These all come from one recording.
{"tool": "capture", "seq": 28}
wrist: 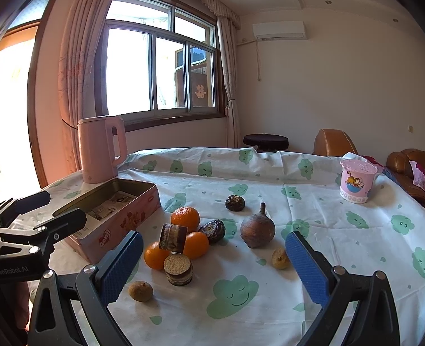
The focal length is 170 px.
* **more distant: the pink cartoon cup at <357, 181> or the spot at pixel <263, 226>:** The pink cartoon cup at <357, 181>.
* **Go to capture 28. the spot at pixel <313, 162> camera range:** 42.4 cm.
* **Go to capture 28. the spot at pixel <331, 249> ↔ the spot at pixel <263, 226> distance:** 11.9 cm.
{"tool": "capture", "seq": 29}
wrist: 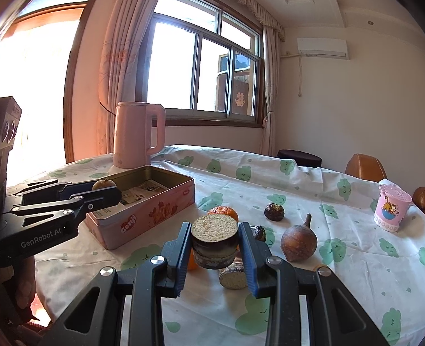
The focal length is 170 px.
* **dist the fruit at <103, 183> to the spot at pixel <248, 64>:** 254.6 cm.
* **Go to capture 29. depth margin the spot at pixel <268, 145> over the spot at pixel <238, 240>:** 224.7 cm.
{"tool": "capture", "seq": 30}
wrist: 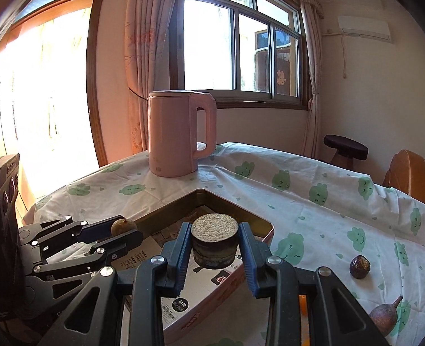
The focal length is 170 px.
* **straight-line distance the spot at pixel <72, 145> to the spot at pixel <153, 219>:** 101.1 cm.
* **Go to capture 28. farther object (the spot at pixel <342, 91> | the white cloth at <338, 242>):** The spot at pixel <342, 91>.
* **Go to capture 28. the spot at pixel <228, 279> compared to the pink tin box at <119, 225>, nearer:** The spot at pixel <228, 279>.
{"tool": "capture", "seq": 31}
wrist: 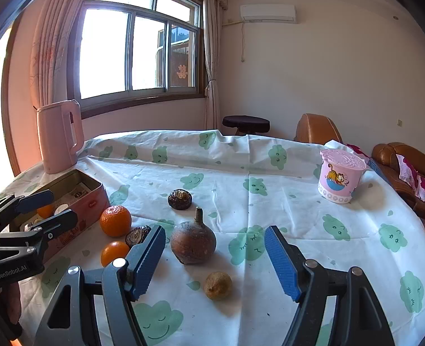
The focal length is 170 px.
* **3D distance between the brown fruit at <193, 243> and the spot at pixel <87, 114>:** 133.1 cm.
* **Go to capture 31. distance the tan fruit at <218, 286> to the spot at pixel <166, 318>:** 6.0 cm.
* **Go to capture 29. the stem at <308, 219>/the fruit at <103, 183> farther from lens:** The stem.
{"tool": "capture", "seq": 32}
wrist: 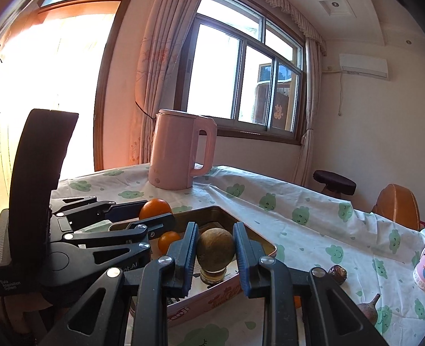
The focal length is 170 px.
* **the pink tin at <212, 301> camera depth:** 14.6 cm.
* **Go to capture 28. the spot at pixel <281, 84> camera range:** 211.3 cm.
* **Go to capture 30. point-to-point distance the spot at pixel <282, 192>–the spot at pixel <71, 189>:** 51.1 cm.
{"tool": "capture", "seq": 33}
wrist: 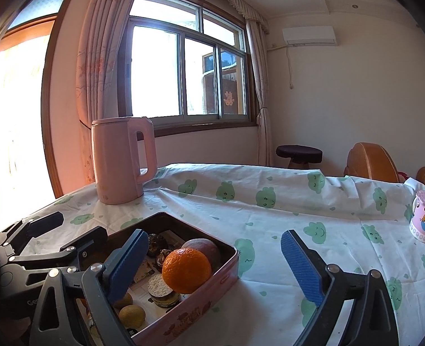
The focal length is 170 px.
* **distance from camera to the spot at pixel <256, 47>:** 181.4 cm.
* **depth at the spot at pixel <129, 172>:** 39.3 cm.
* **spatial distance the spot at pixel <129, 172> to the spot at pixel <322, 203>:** 44.8 cm.
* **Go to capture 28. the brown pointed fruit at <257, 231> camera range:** 20.9 cm.
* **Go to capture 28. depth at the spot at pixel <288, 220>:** 27.0 cm.
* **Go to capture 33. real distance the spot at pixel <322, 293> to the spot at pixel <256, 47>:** 253.3 cm.
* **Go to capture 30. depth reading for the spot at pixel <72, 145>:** 81.2 cm.
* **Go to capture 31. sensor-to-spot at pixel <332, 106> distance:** 176.2 cm.
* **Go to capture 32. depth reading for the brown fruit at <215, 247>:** 9.7 cm.
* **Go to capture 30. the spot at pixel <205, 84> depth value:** 124.7 cm.
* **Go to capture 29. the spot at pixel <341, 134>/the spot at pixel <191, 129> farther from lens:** The spot at pixel <341, 134>.
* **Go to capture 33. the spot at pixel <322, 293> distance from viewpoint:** 4.6 cm.
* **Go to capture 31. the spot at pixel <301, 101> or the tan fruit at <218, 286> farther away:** The spot at pixel <301, 101>.
